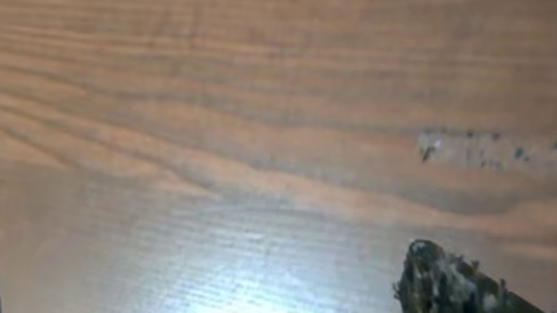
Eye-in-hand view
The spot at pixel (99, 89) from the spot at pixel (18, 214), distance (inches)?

about 4.2 inches

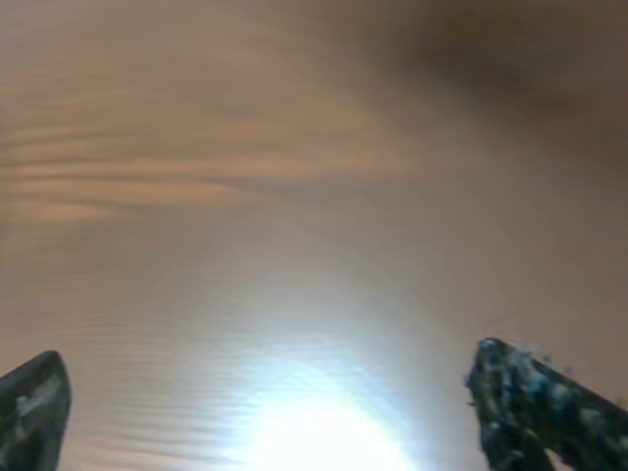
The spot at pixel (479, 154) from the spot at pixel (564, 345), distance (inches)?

about 4.4 inches

